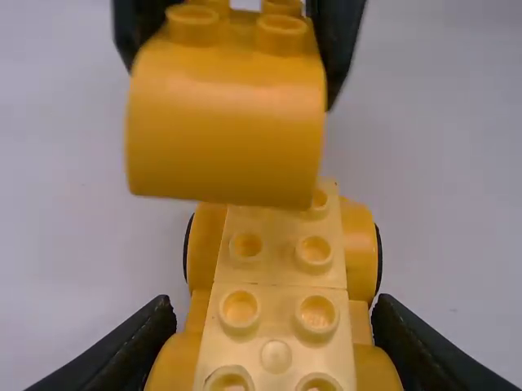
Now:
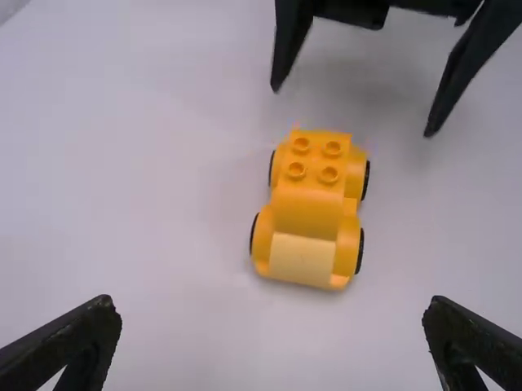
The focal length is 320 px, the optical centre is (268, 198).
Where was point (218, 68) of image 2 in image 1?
[104, 95]
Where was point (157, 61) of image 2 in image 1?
[13, 92]
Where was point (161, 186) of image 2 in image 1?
out of view
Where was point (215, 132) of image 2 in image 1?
[84, 178]
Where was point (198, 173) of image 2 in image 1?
[39, 249]
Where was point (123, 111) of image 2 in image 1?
out of view
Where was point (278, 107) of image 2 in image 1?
hidden
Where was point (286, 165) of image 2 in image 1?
moved
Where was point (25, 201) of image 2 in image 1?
out of view
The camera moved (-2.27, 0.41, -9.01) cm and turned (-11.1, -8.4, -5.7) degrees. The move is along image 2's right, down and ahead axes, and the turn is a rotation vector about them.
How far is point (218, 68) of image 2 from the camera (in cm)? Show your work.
In image 1: (104, 95)
Lens distortion: small
With the camera's turn undone = (104, 95) rotated by (11.1, 8.4, 5.7) degrees = (162, 16)
Parallax in x = 162 − 218 = -56 px
Pixels from centre = 162 − 268 = -106 px
Depth = (focal length × move right − pixels from centre × move ahead) / parallax = (320 × (-2.27) − (-106) × (-9.01)) / (-56) = (-726.4 − 955.06) / (-56) = -1681.46 / (-56) = 30.0 cm
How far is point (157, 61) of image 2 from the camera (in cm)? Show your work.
In image 1: (13, 92)
Lens distortion: small
With the camera's turn undone = (13, 92) rotated by (11.1, 8.4, 5.7) degrees = (78, 9)
Parallax in x = 78 − 157 = -79 px
Pixels from centre = 78 − 268 = -190 px
Depth = (focal length × move right − pixels from centre × move ahead) / parallax = (320 × (-2.27) − (-190) × (-9.01)) / (-79) = (-726.4 − 1711.9) / (-79) = -2438.3 / (-79) = 30.9 cm
